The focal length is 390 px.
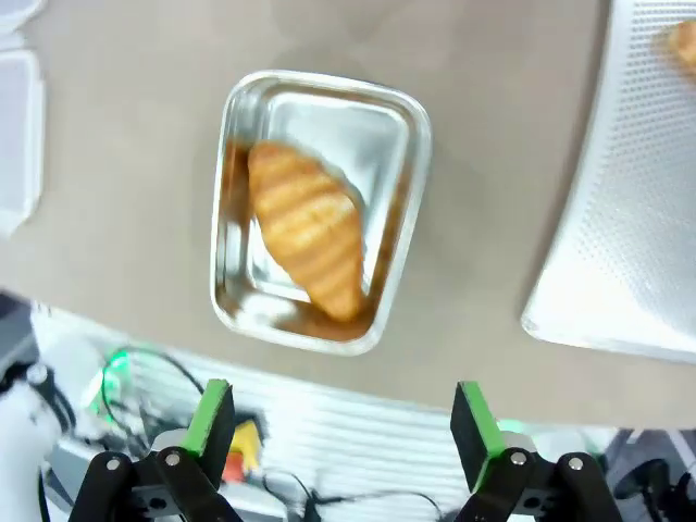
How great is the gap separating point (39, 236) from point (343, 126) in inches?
13.92

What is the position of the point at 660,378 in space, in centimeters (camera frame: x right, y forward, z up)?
(35.6, 33.9, -12.5)

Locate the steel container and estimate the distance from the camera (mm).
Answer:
[420, 121], 210 mm

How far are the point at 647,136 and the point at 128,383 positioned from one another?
77.0 centimetres

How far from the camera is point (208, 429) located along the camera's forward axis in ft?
0.347

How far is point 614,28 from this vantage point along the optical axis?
0.692ft

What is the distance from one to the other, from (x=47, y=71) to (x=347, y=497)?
2.628ft

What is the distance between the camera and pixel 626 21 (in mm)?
206

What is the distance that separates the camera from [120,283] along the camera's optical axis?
35.3cm

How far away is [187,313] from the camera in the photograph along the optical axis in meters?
0.359

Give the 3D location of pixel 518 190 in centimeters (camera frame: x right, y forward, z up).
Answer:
(12.9, 27.9, 6.0)

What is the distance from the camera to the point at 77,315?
0.381m

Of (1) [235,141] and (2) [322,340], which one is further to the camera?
(2) [322,340]

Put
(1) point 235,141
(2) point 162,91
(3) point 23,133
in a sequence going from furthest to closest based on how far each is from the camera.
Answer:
(3) point 23,133
(2) point 162,91
(1) point 235,141

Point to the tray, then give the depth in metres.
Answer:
[642, 216], 0.271 metres

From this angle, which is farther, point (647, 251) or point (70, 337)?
point (70, 337)

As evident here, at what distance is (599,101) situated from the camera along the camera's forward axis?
0.239 m

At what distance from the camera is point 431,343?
343mm

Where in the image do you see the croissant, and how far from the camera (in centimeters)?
(310, 227), 26.2 centimeters

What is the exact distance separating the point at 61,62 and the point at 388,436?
651 millimetres
